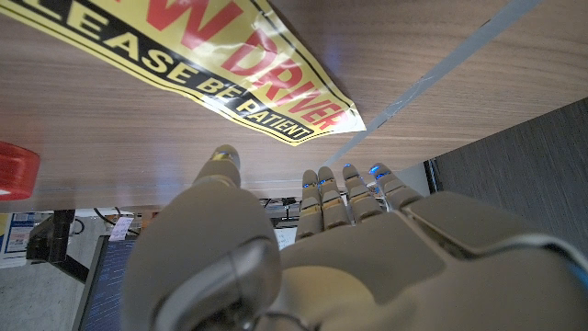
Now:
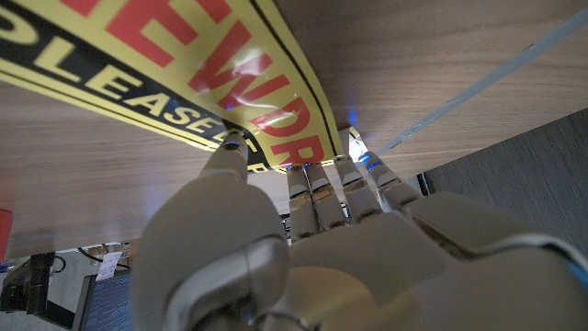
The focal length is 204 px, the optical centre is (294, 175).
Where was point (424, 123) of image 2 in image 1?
[405, 100]
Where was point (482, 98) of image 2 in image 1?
[458, 77]
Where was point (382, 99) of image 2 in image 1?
[356, 68]
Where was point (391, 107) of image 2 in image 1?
[367, 77]
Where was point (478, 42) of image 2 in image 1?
[434, 14]
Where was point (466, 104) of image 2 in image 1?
[442, 82]
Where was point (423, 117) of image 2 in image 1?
[401, 92]
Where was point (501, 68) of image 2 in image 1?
[466, 44]
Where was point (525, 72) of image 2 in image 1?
[493, 51]
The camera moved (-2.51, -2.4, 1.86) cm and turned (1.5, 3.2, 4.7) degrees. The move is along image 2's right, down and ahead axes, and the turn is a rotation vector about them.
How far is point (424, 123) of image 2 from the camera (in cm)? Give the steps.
Same point in image 1: (405, 100)
Lens distortion: small, but non-square pixels can throw off triangulation
Depth by eye ≈ 16.9 cm
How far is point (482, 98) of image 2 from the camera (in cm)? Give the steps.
Same point in image 1: (458, 77)
Lens distortion: small, but non-square pixels can throw off triangulation
Depth by eye ≈ 14.9 cm
